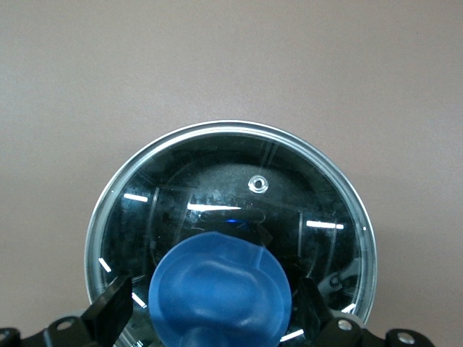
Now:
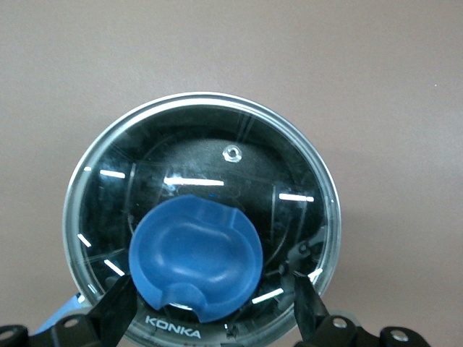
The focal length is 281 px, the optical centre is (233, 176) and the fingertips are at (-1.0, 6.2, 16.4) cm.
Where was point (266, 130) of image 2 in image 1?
[293, 157]
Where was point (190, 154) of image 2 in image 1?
[214, 179]
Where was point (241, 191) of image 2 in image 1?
[266, 217]
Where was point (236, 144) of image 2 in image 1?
[261, 171]
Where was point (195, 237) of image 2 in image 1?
[219, 276]
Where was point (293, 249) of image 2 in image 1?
[323, 281]
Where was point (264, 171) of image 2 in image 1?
[290, 197]
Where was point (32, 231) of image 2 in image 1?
[56, 255]
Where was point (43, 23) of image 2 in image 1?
[76, 54]
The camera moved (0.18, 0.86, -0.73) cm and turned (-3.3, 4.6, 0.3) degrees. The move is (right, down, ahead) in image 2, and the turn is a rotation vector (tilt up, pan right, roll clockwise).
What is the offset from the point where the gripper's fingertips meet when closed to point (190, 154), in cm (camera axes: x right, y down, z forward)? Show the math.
In image 1: (214, 179)
Lens distortion: small
Corrected for the turn = (214, 179) rotated by (3.3, -4.6, -0.3) degrees = (191, 163)
Shift in y = 163 - 154 = 9 px, too small to triangulate
Estimated depth ≈ 20.6 cm
Right of the camera = (x - centre x) * depth / focal length = (190 - 233) * 20.6 / 281 = -3.2 cm
Down from the camera = (y - centre y) * depth / focal length = (154 - 176) * 20.6 / 281 = -1.6 cm
From the fingertips = (right, down, depth) - fingertips = (-3.2, -1.6, 20.6) - (-1.0, 6.2, 16.4) = (-2.2, -7.8, 4.2) cm
Is that point where the fingertips would close? no
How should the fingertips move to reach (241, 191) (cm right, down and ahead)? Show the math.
In image 1: (266, 217)
Lens distortion: small
Corrected for the turn = (266, 217) rotated by (3.3, -4.6, -0.3) degrees = (243, 200)
Shift in y = 200 - 191 = 9 px, too small to triangulate
Estimated depth ≈ 22.0 cm
Right of the camera = (x - centre x) * depth / focal length = (241 - 233) * 22.0 / 281 = 0.6 cm
Down from the camera = (y - centre y) * depth / focal length = (191 - 176) * 22.0 / 281 = 1.2 cm
From the fingertips = (right, down, depth) - fingertips = (0.6, 1.2, 22.0) - (-1.0, 6.2, 16.4) = (1.6, -5.0, 5.6) cm
Is that point where the fingertips would close? no
